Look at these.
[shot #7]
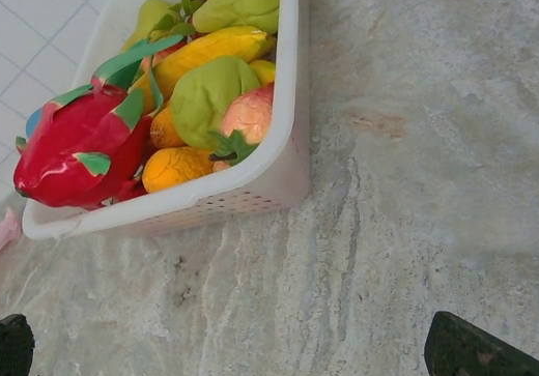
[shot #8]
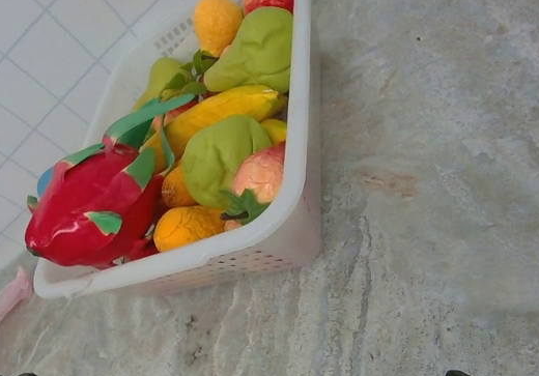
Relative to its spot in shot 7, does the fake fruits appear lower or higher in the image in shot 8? Lower.
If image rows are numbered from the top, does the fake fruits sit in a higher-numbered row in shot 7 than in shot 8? No.
